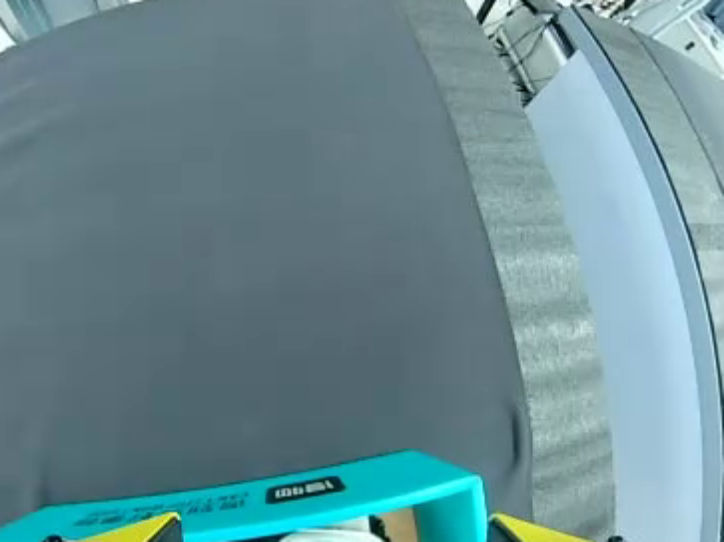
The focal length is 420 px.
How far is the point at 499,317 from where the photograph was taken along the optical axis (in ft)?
1.37

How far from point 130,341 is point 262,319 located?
0.12 metres

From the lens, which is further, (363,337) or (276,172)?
(276,172)

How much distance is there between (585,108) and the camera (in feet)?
2.47

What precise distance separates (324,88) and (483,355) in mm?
345

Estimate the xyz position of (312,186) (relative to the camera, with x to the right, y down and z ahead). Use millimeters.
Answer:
(-49, -87, 420)

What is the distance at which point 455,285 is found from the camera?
1.371ft

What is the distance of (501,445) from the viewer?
1.241 feet

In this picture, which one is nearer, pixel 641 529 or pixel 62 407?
pixel 62 407

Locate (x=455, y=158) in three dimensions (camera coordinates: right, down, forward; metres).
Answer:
(0.107, -0.133, 0.468)

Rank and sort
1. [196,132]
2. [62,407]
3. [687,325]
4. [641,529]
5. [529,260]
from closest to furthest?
[62,407], [196,132], [529,260], [687,325], [641,529]

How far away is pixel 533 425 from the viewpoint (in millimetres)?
392

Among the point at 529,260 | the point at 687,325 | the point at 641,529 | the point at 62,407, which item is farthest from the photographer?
the point at 641,529

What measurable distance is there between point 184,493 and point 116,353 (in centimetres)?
14.2

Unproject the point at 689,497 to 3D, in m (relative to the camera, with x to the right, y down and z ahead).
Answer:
(0.621, 0.366, 0.519)

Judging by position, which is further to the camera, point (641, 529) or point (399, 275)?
point (641, 529)

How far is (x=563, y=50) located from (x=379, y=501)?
1.61 metres

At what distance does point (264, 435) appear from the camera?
33.9cm

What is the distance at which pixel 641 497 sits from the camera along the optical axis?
641 millimetres

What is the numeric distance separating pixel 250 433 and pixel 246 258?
0.527 ft

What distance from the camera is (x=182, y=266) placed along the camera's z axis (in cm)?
37.0

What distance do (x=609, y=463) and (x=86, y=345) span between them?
584 mm

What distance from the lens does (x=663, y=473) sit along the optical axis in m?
0.59
